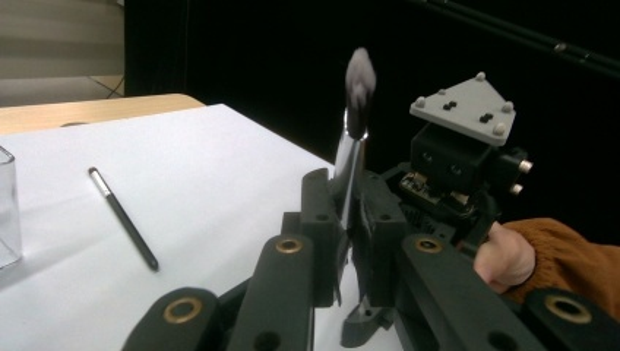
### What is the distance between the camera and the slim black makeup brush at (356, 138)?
roughly 0.080 m

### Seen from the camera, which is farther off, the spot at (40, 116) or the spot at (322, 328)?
the spot at (40, 116)

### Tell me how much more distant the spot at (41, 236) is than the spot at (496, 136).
roughly 0.072 m

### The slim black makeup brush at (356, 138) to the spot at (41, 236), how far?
roughly 0.286 m

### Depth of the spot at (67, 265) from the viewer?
roughly 0.236 m

